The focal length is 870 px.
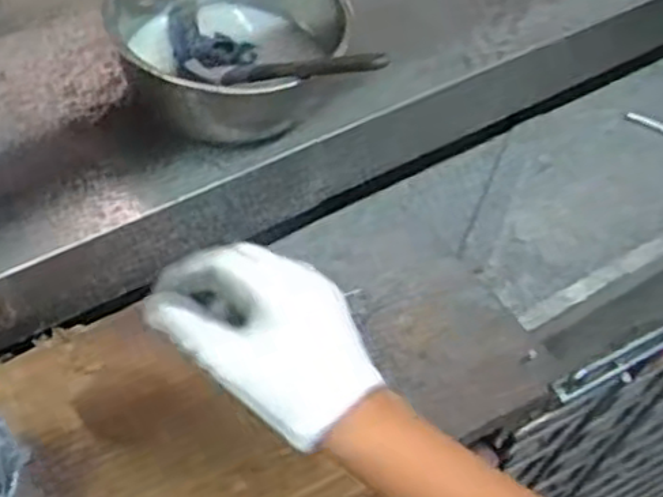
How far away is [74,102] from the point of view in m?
0.700

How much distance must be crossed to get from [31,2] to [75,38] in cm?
27.7

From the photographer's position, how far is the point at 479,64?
0.813 m

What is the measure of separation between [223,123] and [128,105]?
99mm

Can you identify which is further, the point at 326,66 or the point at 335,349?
the point at 326,66

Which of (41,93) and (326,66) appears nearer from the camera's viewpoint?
(326,66)

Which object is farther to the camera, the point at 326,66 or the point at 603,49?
the point at 603,49

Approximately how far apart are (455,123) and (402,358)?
0.328 meters

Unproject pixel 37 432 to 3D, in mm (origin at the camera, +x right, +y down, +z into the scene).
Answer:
(-196, 123, 554)

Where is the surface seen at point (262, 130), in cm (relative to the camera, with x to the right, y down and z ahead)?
(-5.5, -9.2, 67.7)

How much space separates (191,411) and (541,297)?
1.206ft

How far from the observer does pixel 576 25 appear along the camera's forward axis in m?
0.843

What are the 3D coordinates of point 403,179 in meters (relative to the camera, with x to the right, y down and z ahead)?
(0.069, -0.067, 0.871)

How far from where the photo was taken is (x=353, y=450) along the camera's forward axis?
44.7cm

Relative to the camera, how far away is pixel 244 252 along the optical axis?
1.477 feet

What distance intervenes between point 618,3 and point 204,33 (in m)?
0.407

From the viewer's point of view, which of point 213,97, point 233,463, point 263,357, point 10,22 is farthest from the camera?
point 10,22

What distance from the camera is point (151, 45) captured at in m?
0.691

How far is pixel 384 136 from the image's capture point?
2.670ft

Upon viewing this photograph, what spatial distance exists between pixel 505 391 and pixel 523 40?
354 mm

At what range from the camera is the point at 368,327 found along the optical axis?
0.681m

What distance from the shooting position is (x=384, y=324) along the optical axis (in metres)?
0.681

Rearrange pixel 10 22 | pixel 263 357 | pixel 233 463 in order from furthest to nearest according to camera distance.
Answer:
1. pixel 10 22
2. pixel 233 463
3. pixel 263 357
